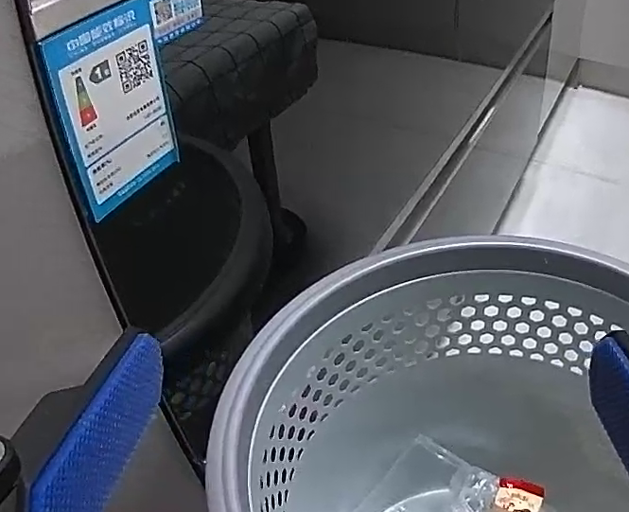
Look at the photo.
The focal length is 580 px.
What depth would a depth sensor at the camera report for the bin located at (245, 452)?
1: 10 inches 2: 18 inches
1
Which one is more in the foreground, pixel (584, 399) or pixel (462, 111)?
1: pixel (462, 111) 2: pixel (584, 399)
2
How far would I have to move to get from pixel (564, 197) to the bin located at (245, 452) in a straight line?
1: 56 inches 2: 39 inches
2
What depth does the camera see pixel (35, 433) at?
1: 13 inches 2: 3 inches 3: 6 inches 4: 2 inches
2
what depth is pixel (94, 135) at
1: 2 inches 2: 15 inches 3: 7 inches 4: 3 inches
3
